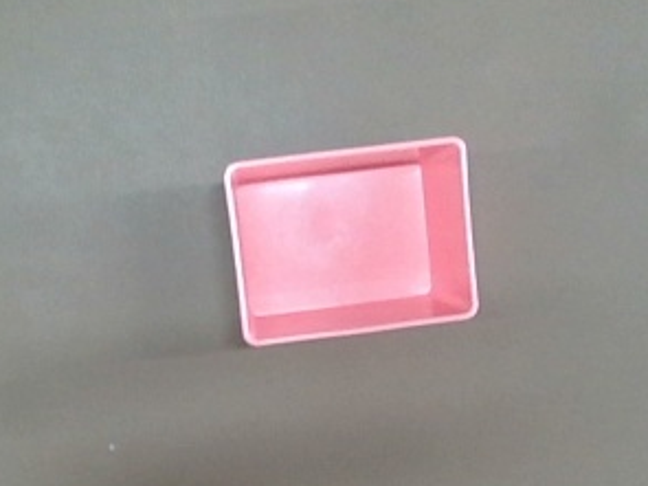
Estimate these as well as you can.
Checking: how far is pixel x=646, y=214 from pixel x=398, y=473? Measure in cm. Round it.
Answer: Straight line: 25 cm.
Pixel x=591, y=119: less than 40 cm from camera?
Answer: No
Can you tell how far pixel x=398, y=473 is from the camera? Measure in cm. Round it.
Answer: Pixel x=398, y=473 sits about 59 cm away.
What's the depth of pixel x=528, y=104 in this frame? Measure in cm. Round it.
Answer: 61 cm or so.
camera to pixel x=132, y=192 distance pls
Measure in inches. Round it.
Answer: Maybe 22 in.
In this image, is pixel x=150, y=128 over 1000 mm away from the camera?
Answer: No
